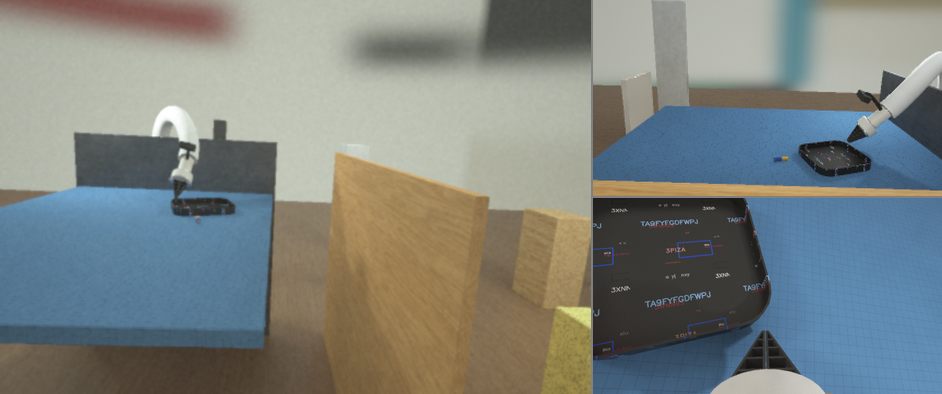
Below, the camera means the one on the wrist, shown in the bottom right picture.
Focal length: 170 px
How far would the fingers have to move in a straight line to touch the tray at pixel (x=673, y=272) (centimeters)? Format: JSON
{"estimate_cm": 13}
